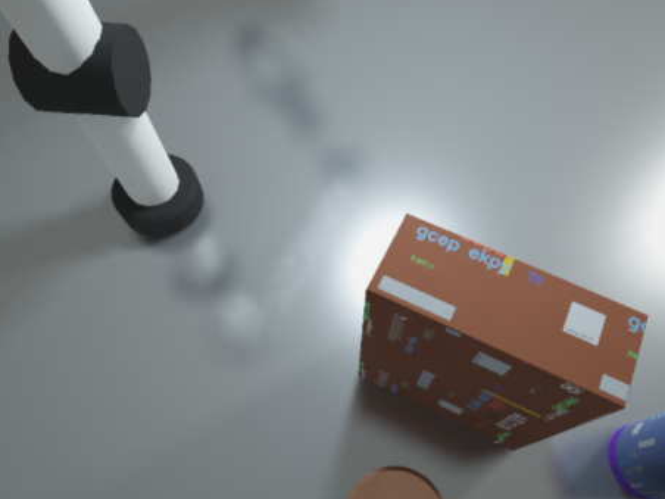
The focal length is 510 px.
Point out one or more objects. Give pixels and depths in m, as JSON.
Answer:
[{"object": "box", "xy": [493, 339], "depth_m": 0.280}]

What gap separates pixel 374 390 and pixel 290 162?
27.9 centimetres

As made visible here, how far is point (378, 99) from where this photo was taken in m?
0.640

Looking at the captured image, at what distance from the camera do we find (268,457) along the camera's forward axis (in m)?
0.444

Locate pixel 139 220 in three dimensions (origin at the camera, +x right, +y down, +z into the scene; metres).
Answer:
(-0.193, -0.029, 0.525)

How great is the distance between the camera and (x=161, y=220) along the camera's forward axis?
525mm

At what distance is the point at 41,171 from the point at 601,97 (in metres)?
0.675

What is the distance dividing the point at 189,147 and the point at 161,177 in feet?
0.373

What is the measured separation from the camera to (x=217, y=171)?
0.593m

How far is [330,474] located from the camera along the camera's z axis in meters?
0.435

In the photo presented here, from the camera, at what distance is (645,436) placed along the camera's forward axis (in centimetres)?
38.3

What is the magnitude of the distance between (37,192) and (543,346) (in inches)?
21.68

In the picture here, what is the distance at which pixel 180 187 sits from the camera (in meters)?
0.540

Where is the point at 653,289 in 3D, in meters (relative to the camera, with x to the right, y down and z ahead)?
(0.337, 0.041, 0.510)

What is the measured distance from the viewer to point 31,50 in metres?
0.371
